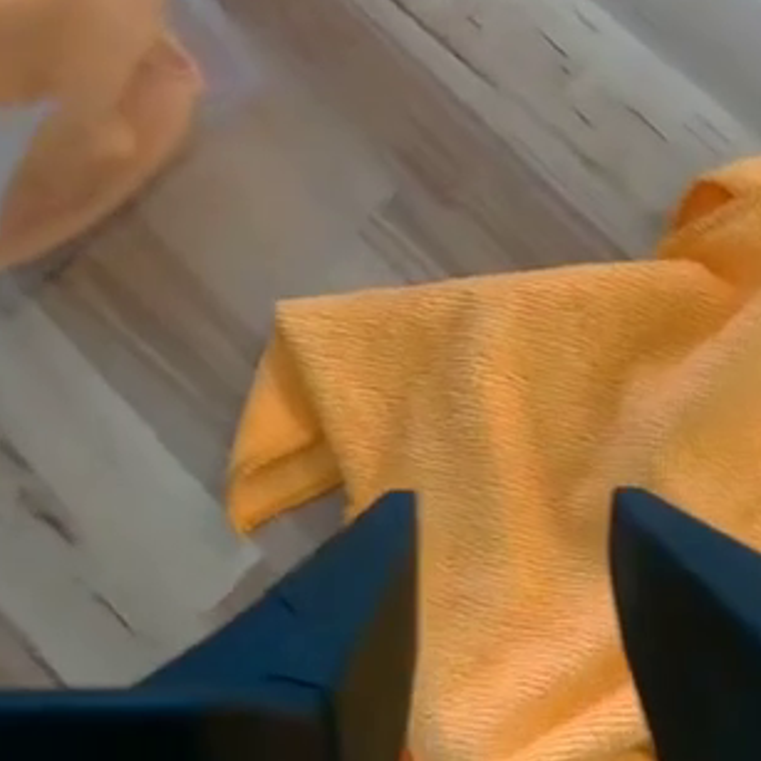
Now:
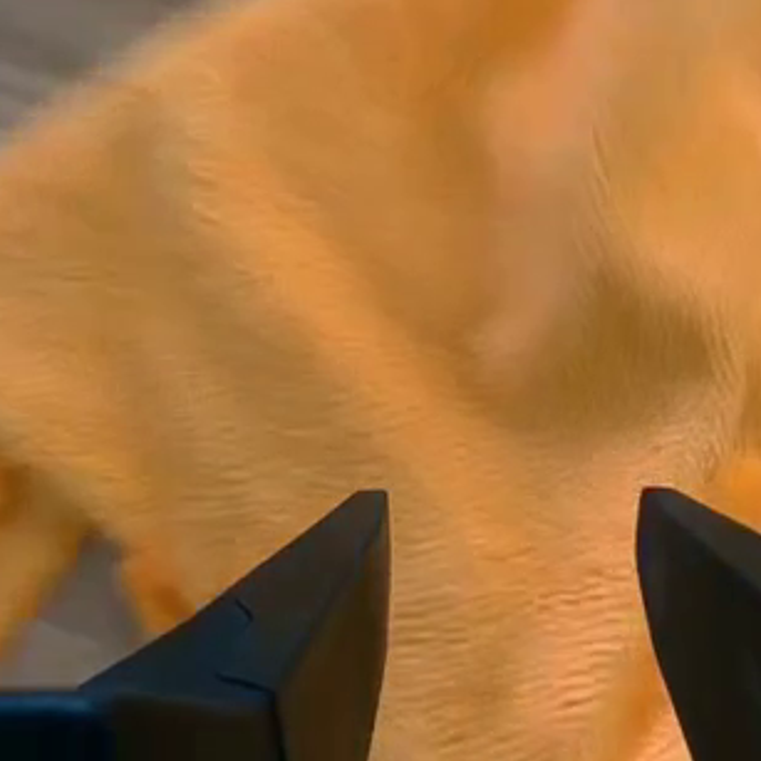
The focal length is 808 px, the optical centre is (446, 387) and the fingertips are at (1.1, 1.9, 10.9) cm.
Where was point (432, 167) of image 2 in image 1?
[591, 391]
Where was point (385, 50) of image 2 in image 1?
[594, 327]
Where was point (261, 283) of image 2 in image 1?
[482, 409]
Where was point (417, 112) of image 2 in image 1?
[595, 362]
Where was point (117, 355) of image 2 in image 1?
[396, 408]
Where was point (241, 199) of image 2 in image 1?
[492, 365]
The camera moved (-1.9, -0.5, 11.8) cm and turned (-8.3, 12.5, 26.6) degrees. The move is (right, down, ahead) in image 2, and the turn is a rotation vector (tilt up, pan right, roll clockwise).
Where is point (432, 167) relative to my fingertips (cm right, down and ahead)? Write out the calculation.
Same point in image 1: (591, 391)
Lens distortion: small
Corrected for the turn = (591, 391) rotated by (8.3, -12.5, -26.6) degrees = (379, 252)
Parallax in y = 252 - 167 = 85 px
Pixels from centre = 252 - 387 = -135 px
Depth = (focal length * move down - pixels from centre * move ahead) / parallax = (808 * (-0.5) - (-135) * 11.8) / 85 = (-404 - (-1593)) / 85 = 1189 / 85 = 14.0 cm
Right of the camera = (x - centre x) * depth / focal length = (432 - 446) * 14.0 / 808 = -0.2 cm
Down from the camera = (y - centre y) * depth / focal length = (167 - 387) * 14.0 / 808 = -3.8 cm
From the fingertips = (right, down, depth) - fingertips = (-0.2, -3.8, 14.0) - (1.1, 1.9, 10.9) = (-1.3, -5.7, 3.1) cm
Would closing now pinch that exact spot? no
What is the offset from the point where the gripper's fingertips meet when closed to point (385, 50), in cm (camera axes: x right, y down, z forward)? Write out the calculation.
Same point in image 1: (594, 327)
Lens distortion: small
Corrected for the turn = (594, 327) rotated by (8.3, -12.5, -26.6) degrees = (353, 192)
Parallax in y = 192 - 50 = 142 px
Pixels from centre = 192 - 387 = -195 px
Depth = (focal length * move down - pixels from centre * move ahead) / parallax = (808 * (-0.5) - (-195) * 11.8) / 142 = (-404 - (-2301)) / 142 = 1897 / 142 = 13.4 cm
Right of the camera = (x - centre x) * depth / focal length = (385 - 446) * 13.4 / 808 = -1.0 cm
Down from the camera = (y - centre y) * depth / focal length = (50 - 387) * 13.4 / 808 = -5.6 cm
From the fingertips = (right, down, depth) - fingertips = (-1.0, -5.6, 13.4) - (1.1, 1.9, 10.9) = (-2.1, -7.5, 2.5) cm
Would closing now pinch that exact spot? no
